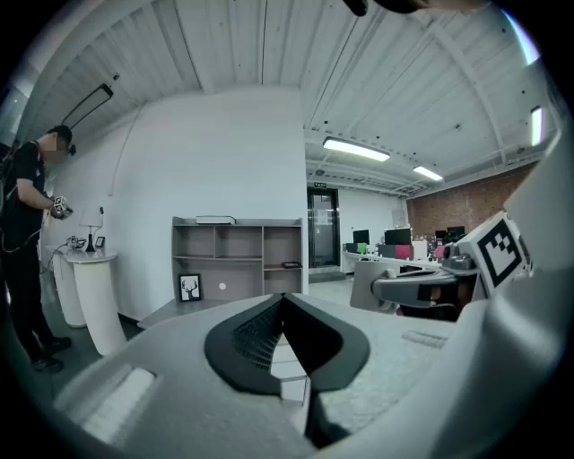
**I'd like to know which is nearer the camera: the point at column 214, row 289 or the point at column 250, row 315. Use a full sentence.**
In the depth comparison of the point at column 214, row 289 and the point at column 250, row 315, the closer one is the point at column 250, row 315.

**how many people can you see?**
there's one person, standing on the left.

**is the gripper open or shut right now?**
it looks closed

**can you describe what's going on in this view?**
it's a fisheye view of an indoor office-like space with a white ceiling, a white wall and a low grey cabinet against it. a person in dark clothes stands on the left by a small white stand, and on the right there are desks with monitors in front of a brick wall. a black and white gripper fills the bottom of the view.

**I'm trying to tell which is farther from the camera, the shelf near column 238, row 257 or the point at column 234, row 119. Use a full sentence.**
Comparing the point at column 234, row 119 and the shelf near column 238, row 257, the more distant object is the point at column 234, row 119.

